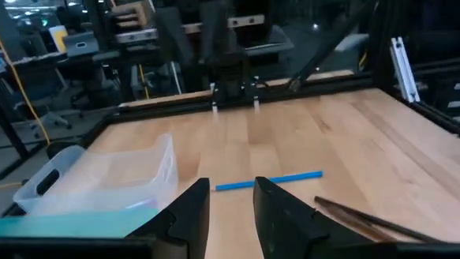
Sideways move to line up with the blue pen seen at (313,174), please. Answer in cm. 14.2 cm to the right
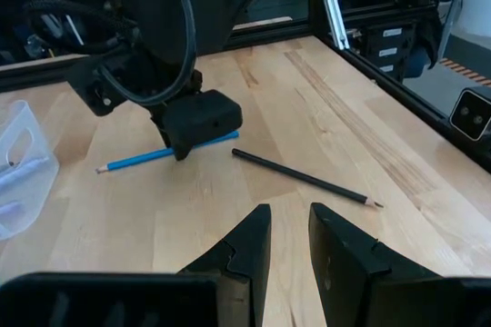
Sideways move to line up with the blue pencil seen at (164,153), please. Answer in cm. 13.2 cm to the left
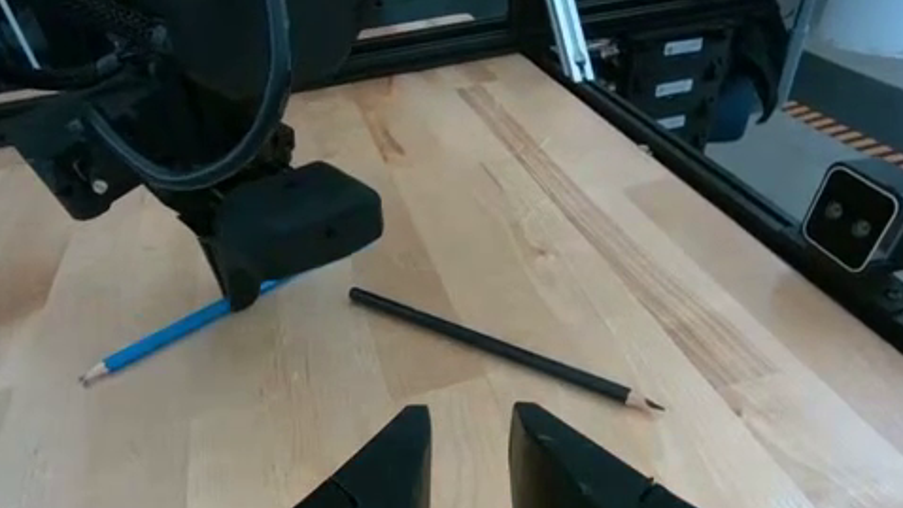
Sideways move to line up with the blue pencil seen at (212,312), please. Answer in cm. 12.6 cm to the left
